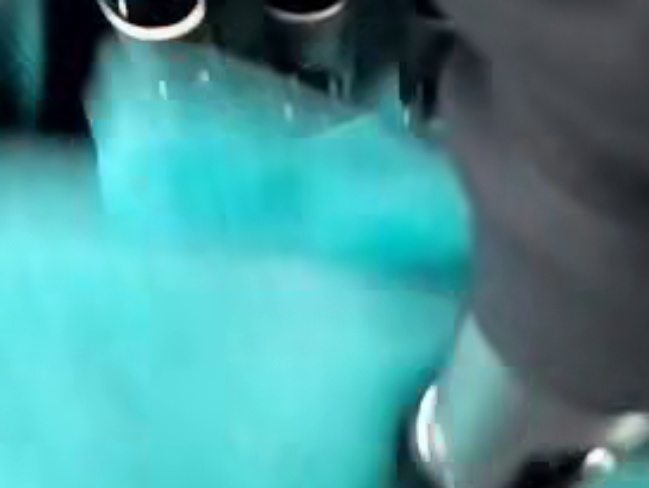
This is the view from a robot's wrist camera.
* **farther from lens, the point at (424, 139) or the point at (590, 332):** The point at (424, 139)
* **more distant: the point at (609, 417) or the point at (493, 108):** The point at (609, 417)
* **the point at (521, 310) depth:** 0.079 m
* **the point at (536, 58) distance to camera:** 0.065 m
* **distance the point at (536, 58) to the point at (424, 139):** 0.039 m
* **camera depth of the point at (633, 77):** 0.060 m
